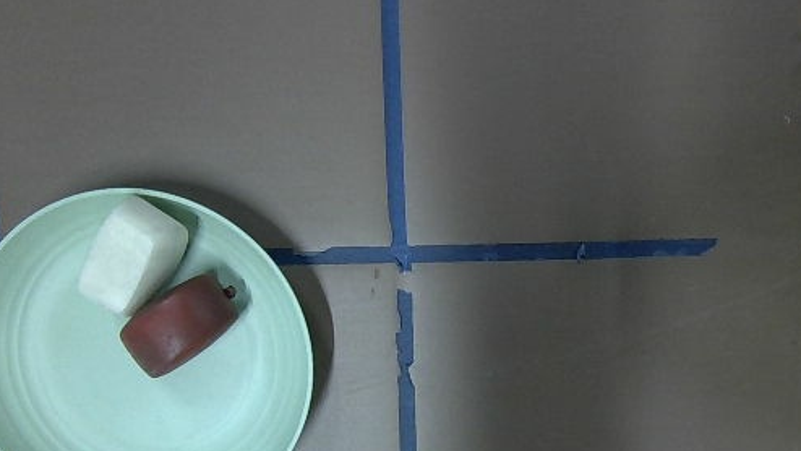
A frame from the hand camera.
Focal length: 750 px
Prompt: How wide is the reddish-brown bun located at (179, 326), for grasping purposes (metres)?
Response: around 0.035 m

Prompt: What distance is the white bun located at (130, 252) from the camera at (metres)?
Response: around 0.395 m

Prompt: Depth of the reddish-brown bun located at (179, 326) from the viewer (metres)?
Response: around 0.405 m

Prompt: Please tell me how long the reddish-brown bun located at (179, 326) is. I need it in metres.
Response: around 0.061 m

